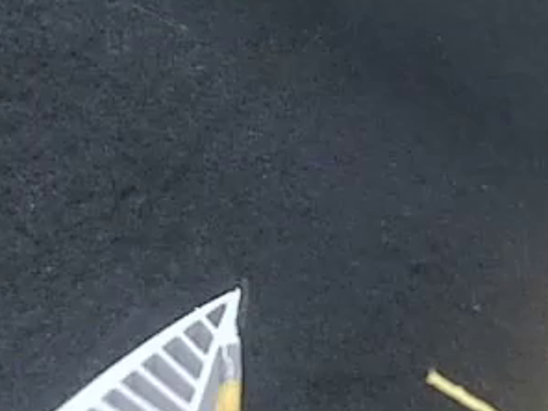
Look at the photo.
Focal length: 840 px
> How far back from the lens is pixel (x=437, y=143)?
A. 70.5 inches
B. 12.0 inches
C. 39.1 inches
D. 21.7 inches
B
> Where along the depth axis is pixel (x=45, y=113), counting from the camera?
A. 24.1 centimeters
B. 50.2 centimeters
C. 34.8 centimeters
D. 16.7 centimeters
A
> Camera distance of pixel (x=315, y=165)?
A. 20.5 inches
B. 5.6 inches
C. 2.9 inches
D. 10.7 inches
D
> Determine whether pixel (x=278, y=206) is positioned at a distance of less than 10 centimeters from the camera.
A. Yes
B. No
B
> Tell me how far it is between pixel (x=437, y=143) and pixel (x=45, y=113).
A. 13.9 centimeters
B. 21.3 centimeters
A
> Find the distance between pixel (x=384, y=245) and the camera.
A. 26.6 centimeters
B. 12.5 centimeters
A
